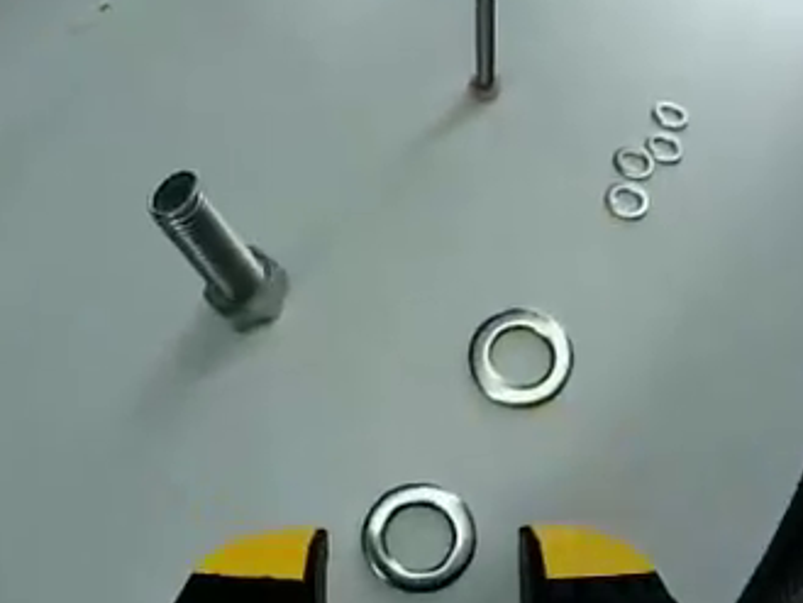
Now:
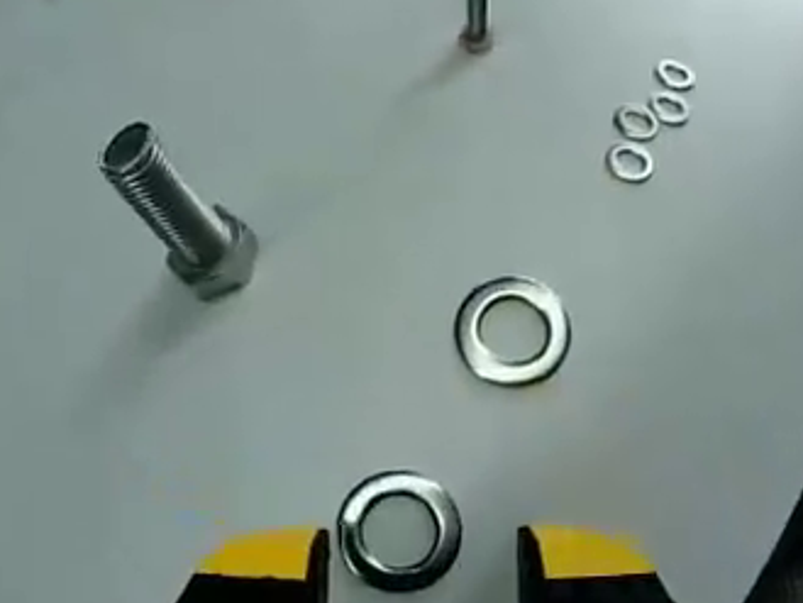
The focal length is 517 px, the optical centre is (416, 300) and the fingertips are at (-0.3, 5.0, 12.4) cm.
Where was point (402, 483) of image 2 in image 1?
[423, 495]
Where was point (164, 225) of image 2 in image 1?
[205, 264]
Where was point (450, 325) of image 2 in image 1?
[464, 353]
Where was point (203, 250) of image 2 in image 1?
[239, 286]
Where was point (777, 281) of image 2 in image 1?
[766, 308]
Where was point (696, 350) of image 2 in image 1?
[690, 373]
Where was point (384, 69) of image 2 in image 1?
[398, 116]
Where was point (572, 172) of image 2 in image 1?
[574, 211]
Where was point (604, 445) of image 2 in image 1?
[604, 460]
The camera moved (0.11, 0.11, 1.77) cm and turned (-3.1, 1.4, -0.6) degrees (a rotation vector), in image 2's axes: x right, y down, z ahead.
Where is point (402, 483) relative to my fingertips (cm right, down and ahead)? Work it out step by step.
Match in image 1: (423, 495)
Lens distortion: too large to triangulate
Depth ≈ 14.6 cm
Right of the camera ≈ -0.4 cm
Down from the camera ≈ 5.4 cm
From the fingertips = (right, down, depth) - fingertips = (-0.4, 5.4, 14.6) - (-0.3, 5.0, 12.4) = (-0.1, 0.4, 2.2) cm
Between the fingers? no
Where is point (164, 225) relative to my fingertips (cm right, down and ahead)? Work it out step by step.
Match in image 1: (205, 264)
Lens distortion: too large to triangulate
Depth ≈ 14.1 cm
Right of the camera ≈ -7.6 cm
Down from the camera ≈ -2.2 cm
From the fingertips = (right, down, depth) - fingertips = (-7.6, -2.2, 14.1) - (-0.3, 5.0, 12.4) = (-7.3, -7.2, 1.7) cm
Between the fingers? no
